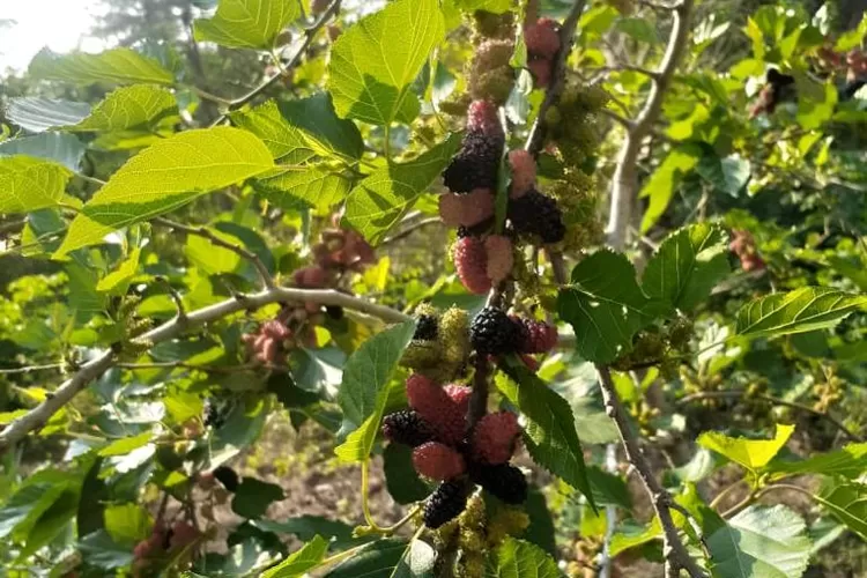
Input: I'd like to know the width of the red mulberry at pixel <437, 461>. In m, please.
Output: 0.011m
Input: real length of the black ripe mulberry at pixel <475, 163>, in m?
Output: 0.024m
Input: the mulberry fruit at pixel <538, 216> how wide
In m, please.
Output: 0.015m
